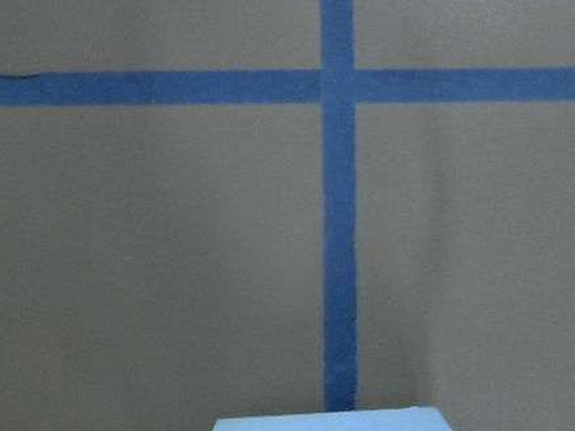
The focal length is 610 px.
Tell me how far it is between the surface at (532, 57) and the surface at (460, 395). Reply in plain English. Straight line: 10.3 cm.
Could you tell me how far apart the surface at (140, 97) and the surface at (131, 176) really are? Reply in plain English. It's about 2.4 cm.
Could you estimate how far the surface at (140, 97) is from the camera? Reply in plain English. It's 18.5 cm away.
